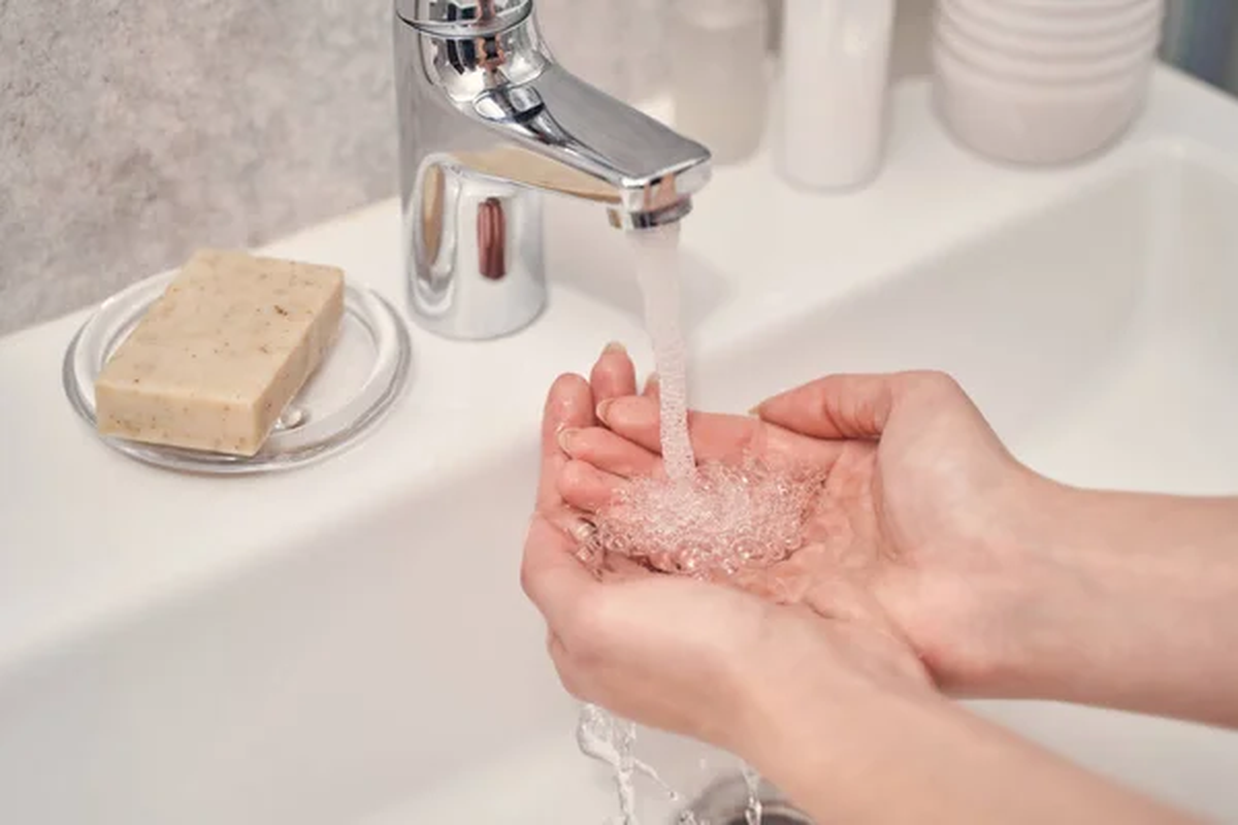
<question>Let's figure out how wide the bar of soap is.</question>
<answer>I'd put it at 0.059 m.</answer>
<question>How much length does the soap dish rim have?</question>
<answer>I'd say 0.119 m.</answer>
<question>Measure the bar of soap for me, longest side.</question>
<answer>About 0.096 m, I think.</answer>
<question>Looking at this photo, what's the depth of the soap dish rim?</question>
<answer>Approximately 0.783 m.</answer>
